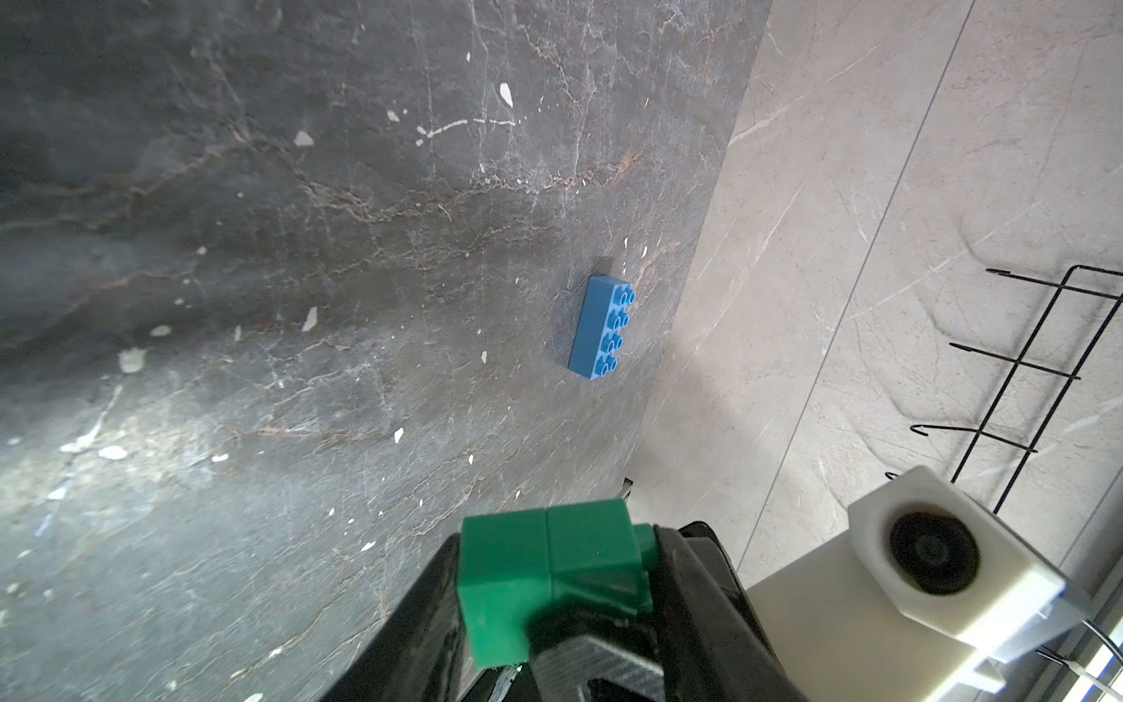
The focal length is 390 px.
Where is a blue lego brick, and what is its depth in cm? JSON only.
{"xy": [598, 329], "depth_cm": 25.6}
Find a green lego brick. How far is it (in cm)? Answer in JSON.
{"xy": [548, 571], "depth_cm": 7.4}
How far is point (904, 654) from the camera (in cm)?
9.9
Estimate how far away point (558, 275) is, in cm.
22.1
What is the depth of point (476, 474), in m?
0.215
